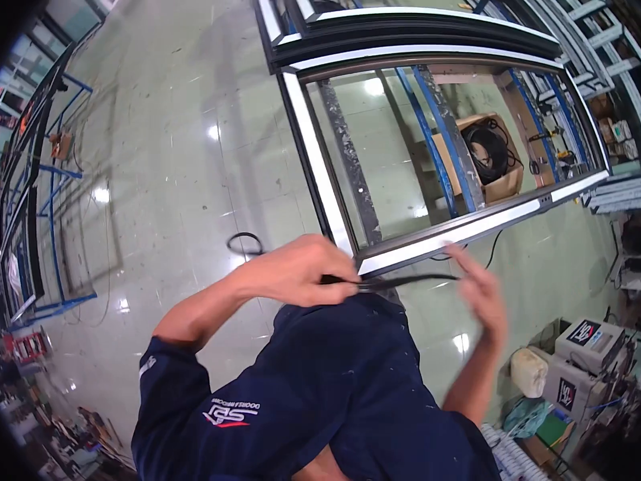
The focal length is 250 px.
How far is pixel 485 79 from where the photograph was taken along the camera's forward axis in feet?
2.273

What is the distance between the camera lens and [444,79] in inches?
39.13

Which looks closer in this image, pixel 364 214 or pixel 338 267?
pixel 338 267

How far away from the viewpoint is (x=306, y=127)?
580 mm

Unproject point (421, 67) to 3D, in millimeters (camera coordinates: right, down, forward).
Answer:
(322, -576, 619)

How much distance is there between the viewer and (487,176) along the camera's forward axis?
1217mm

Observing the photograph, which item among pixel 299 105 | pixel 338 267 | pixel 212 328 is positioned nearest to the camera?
pixel 338 267

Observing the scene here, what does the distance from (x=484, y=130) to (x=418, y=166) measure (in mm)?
608

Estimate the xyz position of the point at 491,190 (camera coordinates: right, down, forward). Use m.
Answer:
(0.995, -0.295, 1.170)

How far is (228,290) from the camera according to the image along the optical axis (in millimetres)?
268

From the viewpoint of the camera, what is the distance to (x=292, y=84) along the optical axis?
580 millimetres

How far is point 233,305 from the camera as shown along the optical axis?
10.99 inches

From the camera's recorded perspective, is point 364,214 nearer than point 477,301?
No

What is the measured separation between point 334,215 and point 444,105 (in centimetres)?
50.4

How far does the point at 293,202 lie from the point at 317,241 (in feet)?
4.010

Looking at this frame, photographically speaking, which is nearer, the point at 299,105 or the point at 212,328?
the point at 212,328

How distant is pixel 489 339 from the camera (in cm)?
31.4

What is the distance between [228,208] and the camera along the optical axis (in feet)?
4.769

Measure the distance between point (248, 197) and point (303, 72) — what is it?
95.9 cm

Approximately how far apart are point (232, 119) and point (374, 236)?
139.3 cm

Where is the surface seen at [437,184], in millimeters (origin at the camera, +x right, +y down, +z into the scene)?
(729, -353, 1402)

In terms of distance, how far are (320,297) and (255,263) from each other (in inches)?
3.18

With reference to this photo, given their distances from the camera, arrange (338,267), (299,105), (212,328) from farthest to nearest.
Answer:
(299,105) > (212,328) > (338,267)
